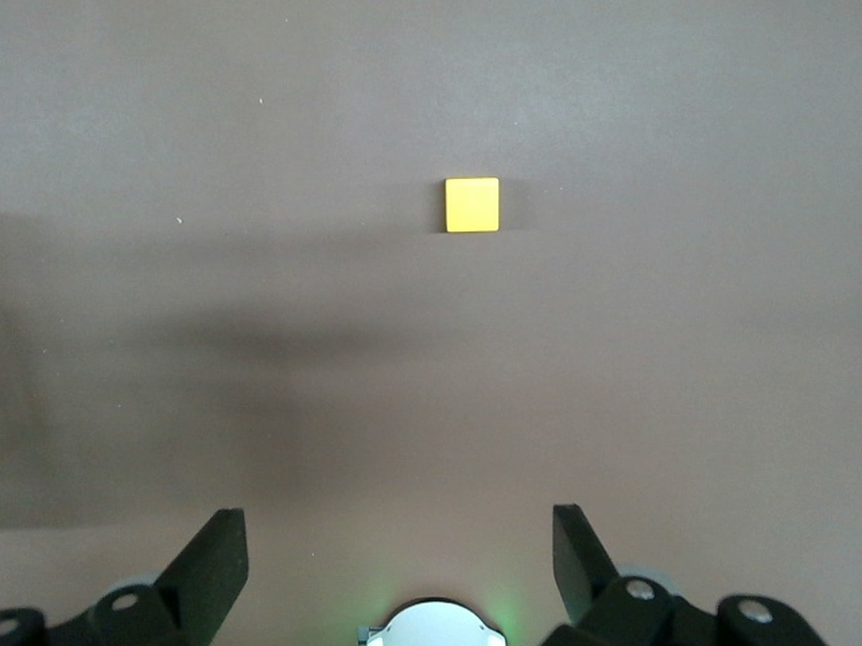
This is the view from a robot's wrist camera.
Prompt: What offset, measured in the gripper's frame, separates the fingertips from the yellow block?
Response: 0.051 m right, 0.145 m up, 0.368 m forward

